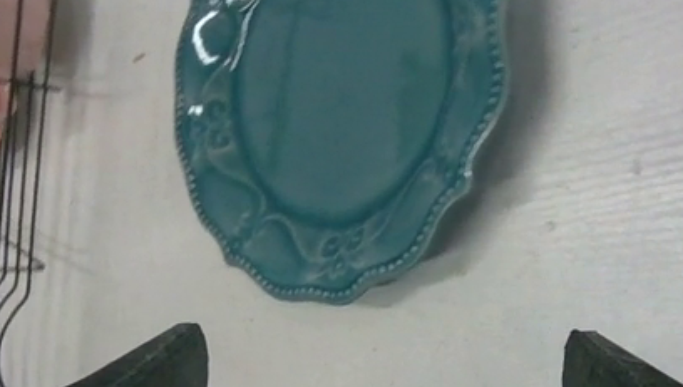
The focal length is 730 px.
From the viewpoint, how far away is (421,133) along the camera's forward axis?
29.7 centimetres

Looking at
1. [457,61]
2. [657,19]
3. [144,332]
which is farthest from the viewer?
[144,332]

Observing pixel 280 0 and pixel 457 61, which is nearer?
pixel 457 61

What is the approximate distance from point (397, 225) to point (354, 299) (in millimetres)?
38

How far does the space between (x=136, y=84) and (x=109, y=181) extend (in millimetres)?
68

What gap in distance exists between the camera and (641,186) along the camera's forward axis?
0.784 feet

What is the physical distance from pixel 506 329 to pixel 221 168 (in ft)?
0.565

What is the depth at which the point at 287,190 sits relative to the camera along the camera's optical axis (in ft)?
1.156

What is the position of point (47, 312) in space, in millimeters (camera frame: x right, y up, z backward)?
(-214, -88, -544)

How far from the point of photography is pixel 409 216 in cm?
28.3

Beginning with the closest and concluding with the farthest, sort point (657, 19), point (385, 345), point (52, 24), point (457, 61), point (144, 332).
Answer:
point (657, 19) → point (457, 61) → point (385, 345) → point (144, 332) → point (52, 24)

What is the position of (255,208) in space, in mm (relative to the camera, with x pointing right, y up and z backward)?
(-41, -8, -359)

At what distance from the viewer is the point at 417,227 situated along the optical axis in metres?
0.277

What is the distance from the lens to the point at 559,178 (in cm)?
26.1

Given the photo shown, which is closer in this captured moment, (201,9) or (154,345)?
(154,345)

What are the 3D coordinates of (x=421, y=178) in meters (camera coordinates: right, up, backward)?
(0.032, 0.006, -0.285)

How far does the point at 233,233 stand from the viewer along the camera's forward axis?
358 mm

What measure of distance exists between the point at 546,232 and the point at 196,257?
0.220m

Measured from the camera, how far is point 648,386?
0.101m

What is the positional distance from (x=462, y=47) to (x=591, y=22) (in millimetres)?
47

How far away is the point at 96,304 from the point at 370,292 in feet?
0.817

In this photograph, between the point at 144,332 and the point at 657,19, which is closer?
the point at 657,19

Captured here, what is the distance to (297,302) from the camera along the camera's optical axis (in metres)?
0.357
